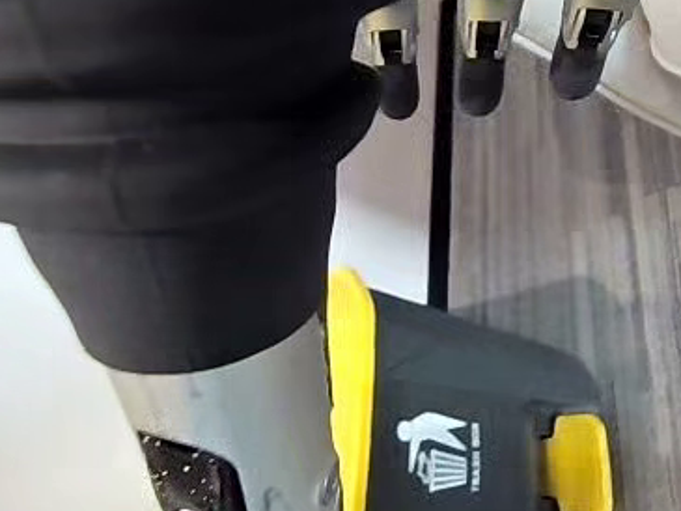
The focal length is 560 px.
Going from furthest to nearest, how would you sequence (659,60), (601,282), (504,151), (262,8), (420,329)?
(504,151) > (601,282) > (420,329) > (659,60) > (262,8)

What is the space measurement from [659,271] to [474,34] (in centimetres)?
64.8

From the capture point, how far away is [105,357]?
5.9cm

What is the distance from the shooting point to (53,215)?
0.052 meters

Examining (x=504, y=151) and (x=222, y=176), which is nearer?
(x=222, y=176)

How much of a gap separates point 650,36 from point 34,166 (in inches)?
16.73

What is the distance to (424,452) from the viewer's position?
1.701 feet

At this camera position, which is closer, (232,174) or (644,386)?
(232,174)

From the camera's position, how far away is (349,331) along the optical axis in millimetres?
503

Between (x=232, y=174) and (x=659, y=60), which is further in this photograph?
(x=659, y=60)

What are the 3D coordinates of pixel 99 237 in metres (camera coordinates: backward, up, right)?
(-0.052, 0.002, -0.021)

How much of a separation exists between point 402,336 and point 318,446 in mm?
477

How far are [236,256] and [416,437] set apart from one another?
498mm

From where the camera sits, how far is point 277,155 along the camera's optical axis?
2.07 inches

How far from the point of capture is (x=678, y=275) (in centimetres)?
65.7

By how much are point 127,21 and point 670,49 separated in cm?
41.9

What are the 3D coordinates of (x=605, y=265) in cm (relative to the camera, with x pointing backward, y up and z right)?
(-75.2, -1.4, 36.7)

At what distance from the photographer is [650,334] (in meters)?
0.672

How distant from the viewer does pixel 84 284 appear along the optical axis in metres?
0.055

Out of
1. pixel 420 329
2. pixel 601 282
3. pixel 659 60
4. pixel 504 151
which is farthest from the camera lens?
pixel 504 151

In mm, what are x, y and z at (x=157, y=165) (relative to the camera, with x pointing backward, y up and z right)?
(-49, 8, -16)

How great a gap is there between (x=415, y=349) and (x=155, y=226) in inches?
20.23

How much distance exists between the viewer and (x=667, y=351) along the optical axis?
25.51 inches
